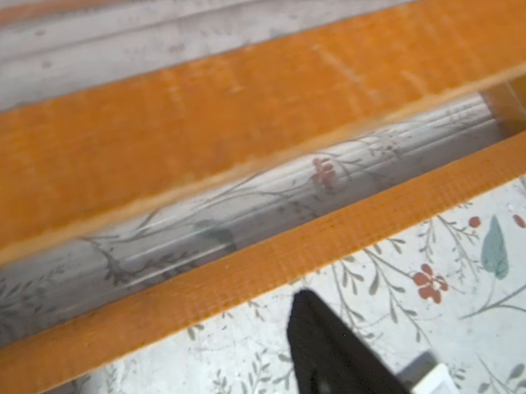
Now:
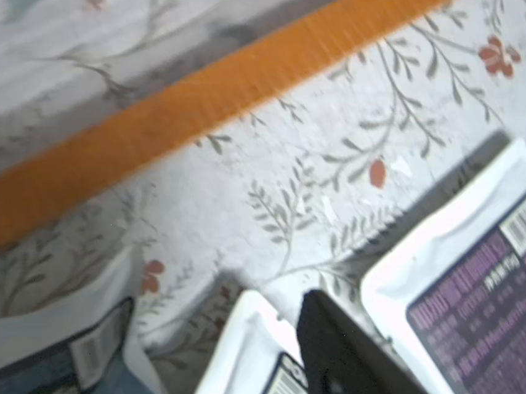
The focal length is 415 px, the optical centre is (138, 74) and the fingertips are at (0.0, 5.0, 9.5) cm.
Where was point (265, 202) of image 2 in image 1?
[226, 392]
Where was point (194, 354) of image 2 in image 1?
out of view
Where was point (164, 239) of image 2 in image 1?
out of view
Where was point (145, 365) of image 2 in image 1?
out of view
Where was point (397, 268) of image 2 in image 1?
out of view
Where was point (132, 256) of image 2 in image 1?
out of view
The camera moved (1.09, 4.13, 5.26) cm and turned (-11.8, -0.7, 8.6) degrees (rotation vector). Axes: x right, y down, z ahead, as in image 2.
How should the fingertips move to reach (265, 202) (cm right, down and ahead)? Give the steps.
Match in image 1: (226, 392)
Lens distortion: small, but non-square pixels can throw off triangulation
Estimated depth: about 16.2 cm
Right of the camera: about 5.0 cm
Down from the camera: about 4.7 cm
From the fingertips = (right, down, depth) - fingertips = (5.0, 4.7, 16.2) - (0.0, 5.0, 9.5) = (5.0, -0.3, 6.7) cm
Between the fingers? no
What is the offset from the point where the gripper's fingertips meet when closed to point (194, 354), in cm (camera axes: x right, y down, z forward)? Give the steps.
Match in image 1: out of view, so can't triangulate
Estimated depth: about 14.9 cm
Right of the camera: about 2.0 cm
Down from the camera: about 9.4 cm
From the fingertips = (right, down, depth) - fingertips = (2.0, 9.4, 14.9) - (0.0, 5.0, 9.5) = (2.0, 4.4, 5.4) cm
Between the fingers? no
